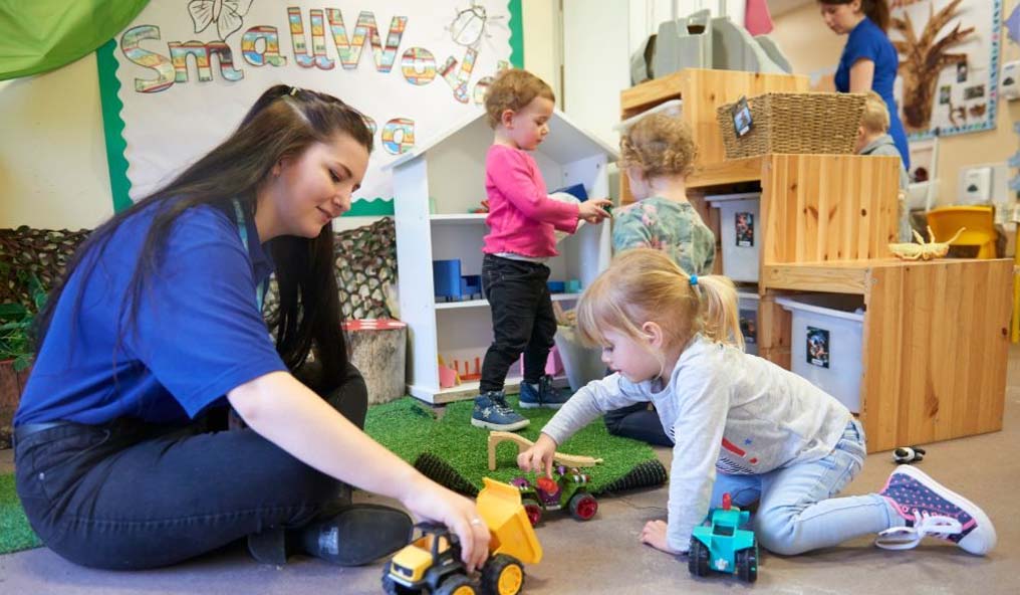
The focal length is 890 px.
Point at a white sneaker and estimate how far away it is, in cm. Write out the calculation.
Location: (934, 515)
Opposite edges: (879, 491), (995, 540)
Span in the image = sqrt((995 - 879)^2 + (540 - 491)^2) = 126 px
Real span ≈ 21.6 cm
Depth = focal length * real span / span in the image = 890 * 21.6 / 126 = 152.6 cm
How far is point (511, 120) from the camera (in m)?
2.45
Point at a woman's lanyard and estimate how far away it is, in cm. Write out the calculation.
Location: (245, 242)
Opposite edges: (235, 198), (261, 311)
Span in the image = sqrt((261 - 235)^2 + (311 - 198)^2) = 116 px
Real span ≈ 18.7 cm
Depth = focal length * real span / span in the image = 890 * 18.7 / 116 = 143.5 cm
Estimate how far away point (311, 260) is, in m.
1.74
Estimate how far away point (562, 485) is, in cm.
171.9
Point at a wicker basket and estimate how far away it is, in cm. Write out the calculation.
Location: (794, 124)
Opposite edges: (722, 132), (861, 117)
Span in the image = sqrt((861 - 722)^2 + (132 - 117)^2) = 140 px
Real span ≈ 36.4 cm
Depth = focal length * real span / span in the image = 890 * 36.4 / 140 = 231.4 cm
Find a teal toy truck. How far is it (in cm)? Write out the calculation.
Location: (724, 544)
Opposite edges: (723, 493), (725, 572)
Span in the image = sqrt((725 - 723)^2 + (572 - 493)^2) = 79 px
Real span ≈ 12.7 cm
Depth = focal length * real span / span in the image = 890 * 12.7 / 79 = 143.1 cm
